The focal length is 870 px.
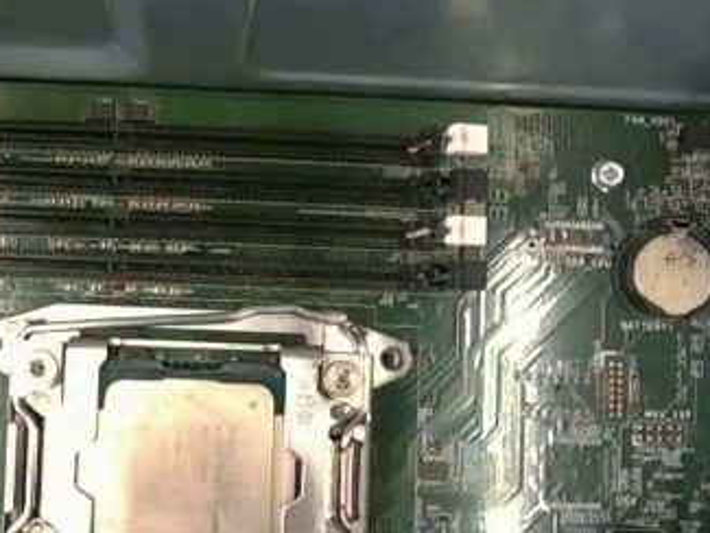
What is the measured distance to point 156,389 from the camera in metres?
0.190

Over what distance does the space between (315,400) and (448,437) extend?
35mm

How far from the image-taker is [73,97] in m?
0.198

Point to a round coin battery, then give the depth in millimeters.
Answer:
(667, 271), 217 millimeters

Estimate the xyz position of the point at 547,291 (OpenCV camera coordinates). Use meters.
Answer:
(0.045, 0.006, 0.217)

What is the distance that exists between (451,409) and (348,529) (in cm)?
3.7

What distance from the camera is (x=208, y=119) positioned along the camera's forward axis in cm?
20.3

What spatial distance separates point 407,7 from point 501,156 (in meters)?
0.063

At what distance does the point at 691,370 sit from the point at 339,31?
0.119 meters

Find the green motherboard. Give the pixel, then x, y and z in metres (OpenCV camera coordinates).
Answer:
[553,407], at (0.047, 0.034, 0.215)

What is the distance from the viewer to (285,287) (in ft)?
0.670

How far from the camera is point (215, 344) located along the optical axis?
196 millimetres

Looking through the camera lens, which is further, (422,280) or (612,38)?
(422,280)

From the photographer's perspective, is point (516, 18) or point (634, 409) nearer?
point (516, 18)

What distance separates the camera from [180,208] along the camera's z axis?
201 millimetres

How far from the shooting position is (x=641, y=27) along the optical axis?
0.176 meters

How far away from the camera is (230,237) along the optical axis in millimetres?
202

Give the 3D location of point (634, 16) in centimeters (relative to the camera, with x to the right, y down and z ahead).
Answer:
(5.1, -4.6, 17.0)

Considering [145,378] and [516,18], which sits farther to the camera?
[145,378]

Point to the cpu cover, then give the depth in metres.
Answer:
(355, 444), 0.199 metres
